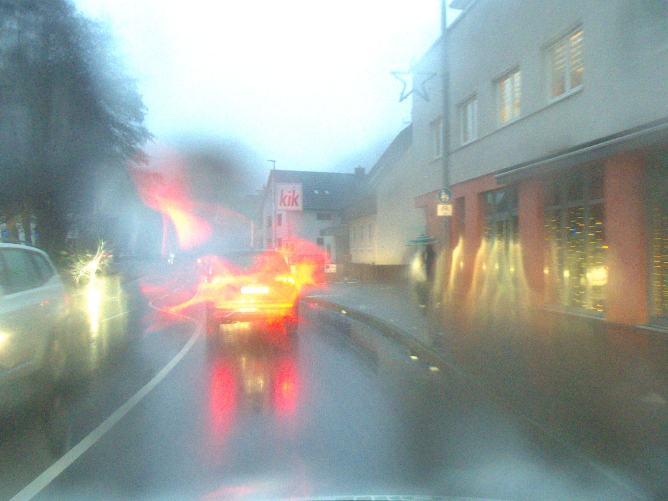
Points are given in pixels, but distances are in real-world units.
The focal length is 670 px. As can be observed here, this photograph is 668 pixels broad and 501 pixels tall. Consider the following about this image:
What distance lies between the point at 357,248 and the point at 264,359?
28387 millimetres

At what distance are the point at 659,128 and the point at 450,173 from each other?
1110 cm

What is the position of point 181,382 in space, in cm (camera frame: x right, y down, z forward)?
(-178, 147, 795)

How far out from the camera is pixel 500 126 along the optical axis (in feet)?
58.4

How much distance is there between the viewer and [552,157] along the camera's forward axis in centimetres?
1398

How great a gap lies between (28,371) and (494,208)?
539 inches

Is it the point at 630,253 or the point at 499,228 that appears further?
the point at 499,228

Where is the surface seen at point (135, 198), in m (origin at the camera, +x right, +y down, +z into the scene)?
(-11.54, -2.91, 39.59)

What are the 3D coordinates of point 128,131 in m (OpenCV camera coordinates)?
(-12.14, -6.70, 40.19)

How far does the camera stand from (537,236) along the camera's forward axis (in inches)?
608

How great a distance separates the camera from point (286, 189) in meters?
51.4

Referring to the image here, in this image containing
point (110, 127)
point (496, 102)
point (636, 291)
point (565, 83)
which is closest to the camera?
point (636, 291)

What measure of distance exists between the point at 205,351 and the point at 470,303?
32.4ft

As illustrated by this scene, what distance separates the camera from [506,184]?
17316 millimetres

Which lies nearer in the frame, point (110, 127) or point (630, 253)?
point (630, 253)

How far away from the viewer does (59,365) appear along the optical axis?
8.03 metres

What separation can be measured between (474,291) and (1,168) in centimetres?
2714

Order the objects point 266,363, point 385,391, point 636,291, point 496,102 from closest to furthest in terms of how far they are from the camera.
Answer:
1. point 636,291
2. point 266,363
3. point 496,102
4. point 385,391

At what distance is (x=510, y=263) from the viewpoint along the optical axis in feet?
56.6

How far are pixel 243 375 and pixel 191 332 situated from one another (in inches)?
47.6

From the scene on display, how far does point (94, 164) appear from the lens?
3642cm

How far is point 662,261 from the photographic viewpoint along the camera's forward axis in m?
11.3

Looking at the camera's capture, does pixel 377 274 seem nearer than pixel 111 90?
Yes
